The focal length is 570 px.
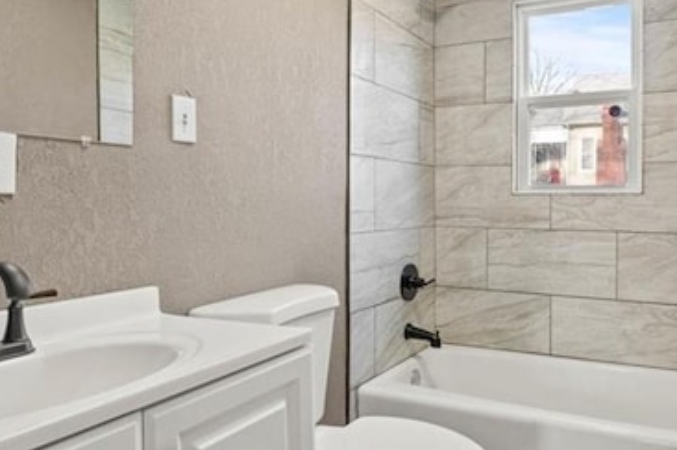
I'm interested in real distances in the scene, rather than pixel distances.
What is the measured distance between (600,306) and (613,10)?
55.1 inches

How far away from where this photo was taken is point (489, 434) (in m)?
2.08

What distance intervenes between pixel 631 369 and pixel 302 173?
169 cm

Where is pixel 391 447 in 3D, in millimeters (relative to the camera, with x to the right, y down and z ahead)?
(164, 648, 1715)

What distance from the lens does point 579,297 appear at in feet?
8.47

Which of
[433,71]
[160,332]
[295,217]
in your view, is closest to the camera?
[160,332]

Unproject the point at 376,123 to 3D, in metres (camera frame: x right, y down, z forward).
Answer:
(0.17, -0.44, 2.46)

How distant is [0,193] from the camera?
126 centimetres

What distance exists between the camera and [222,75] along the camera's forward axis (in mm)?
1730

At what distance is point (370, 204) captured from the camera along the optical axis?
7.98ft

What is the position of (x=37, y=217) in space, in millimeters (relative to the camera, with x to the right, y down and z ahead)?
(-611, -20, 1317)

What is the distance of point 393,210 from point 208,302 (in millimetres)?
1124

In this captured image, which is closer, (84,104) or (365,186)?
(84,104)

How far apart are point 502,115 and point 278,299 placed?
5.26ft

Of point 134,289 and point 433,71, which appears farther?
point 433,71

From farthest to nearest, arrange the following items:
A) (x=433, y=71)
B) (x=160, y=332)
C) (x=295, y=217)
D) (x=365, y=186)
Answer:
(x=433, y=71) > (x=365, y=186) > (x=295, y=217) > (x=160, y=332)

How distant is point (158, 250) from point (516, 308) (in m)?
1.83

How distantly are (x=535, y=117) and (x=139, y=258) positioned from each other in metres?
1.99

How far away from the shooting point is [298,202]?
204cm

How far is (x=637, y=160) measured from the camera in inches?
95.5

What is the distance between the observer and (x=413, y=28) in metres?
2.72

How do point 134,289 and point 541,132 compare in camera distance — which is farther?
point 541,132

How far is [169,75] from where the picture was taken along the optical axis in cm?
158
